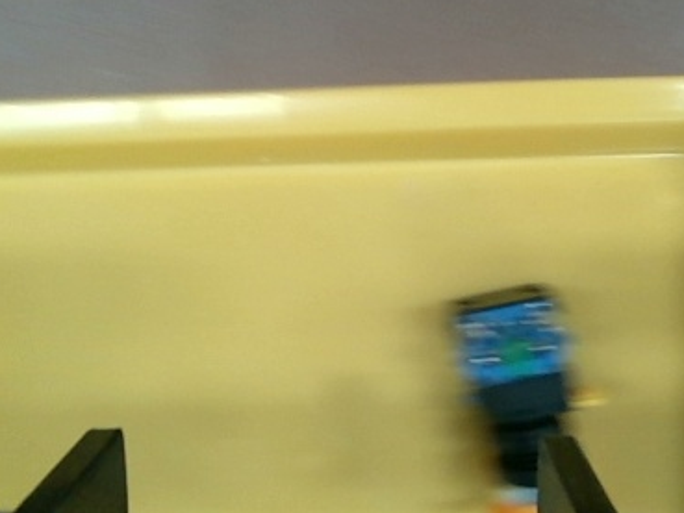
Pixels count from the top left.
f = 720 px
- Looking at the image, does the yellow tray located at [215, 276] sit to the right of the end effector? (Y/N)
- N
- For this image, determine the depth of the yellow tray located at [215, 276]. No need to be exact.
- 260 millimeters
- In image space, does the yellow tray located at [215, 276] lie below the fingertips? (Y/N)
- N
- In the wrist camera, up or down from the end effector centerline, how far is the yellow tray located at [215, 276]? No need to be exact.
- up 18 millimeters
